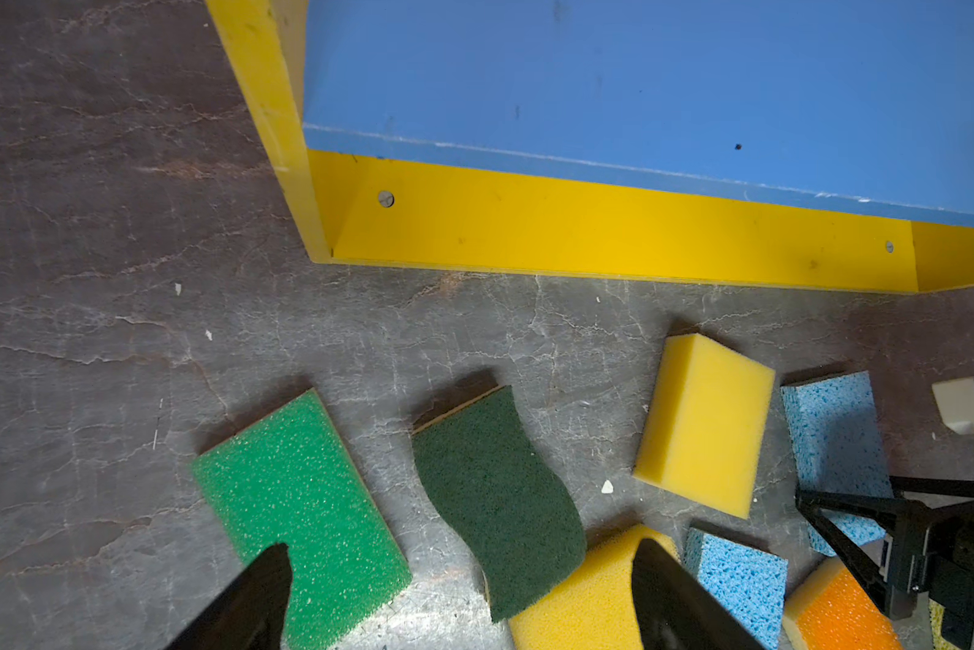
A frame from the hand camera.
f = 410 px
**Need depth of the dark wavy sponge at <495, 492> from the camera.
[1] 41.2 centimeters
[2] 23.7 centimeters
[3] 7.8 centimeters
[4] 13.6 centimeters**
[2] 23.7 centimeters

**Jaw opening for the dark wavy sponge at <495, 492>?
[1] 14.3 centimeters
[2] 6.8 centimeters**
[2] 6.8 centimeters

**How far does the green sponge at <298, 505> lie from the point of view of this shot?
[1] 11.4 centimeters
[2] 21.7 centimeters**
[2] 21.7 centimeters

